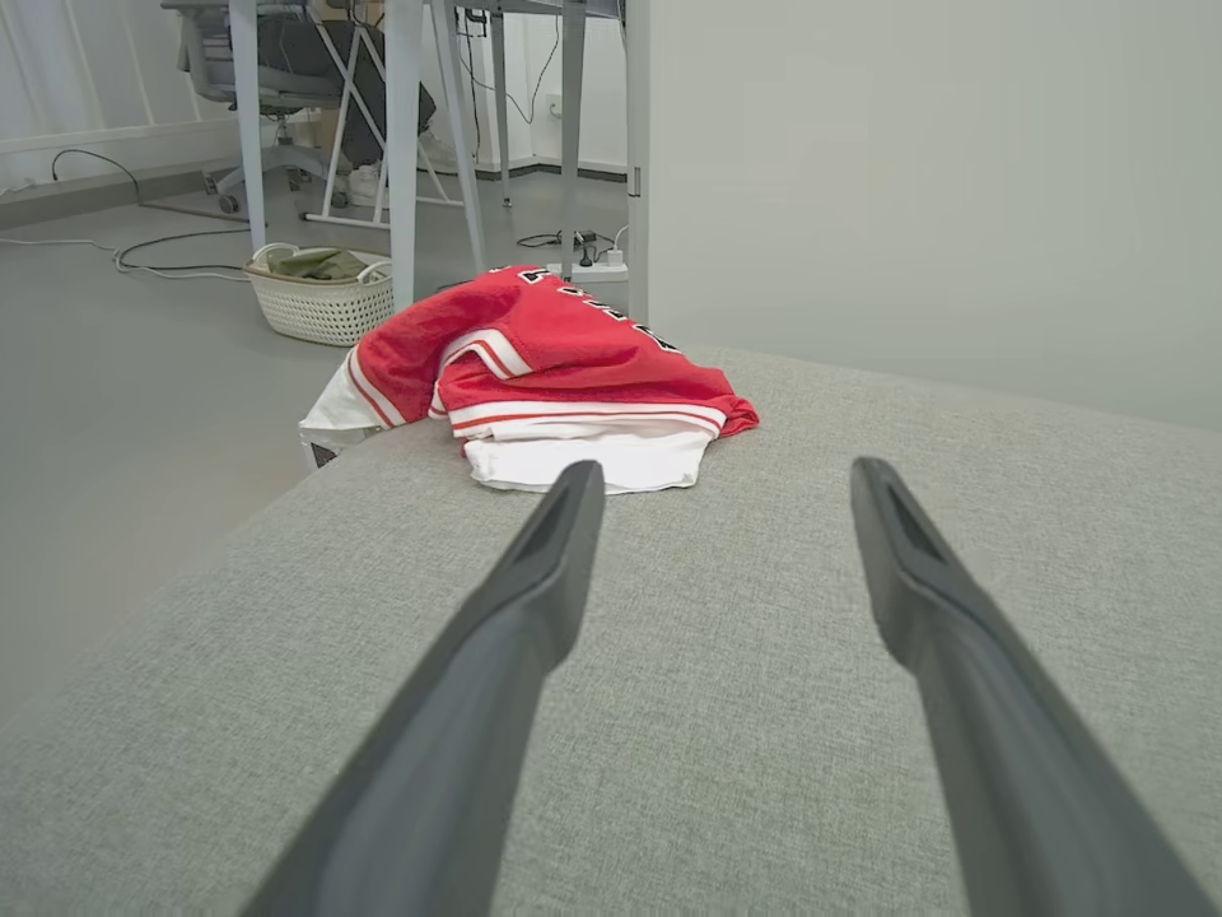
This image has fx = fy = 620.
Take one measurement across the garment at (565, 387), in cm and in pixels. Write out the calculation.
Physical span: about 26.8 cm
Edges: (356, 346), (758, 425)
Span in pixels = sqrt((758 - 356)^2 + (425 - 346)^2) = 410 px
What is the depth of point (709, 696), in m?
0.25
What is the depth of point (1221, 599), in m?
0.29
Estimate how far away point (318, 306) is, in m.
1.28
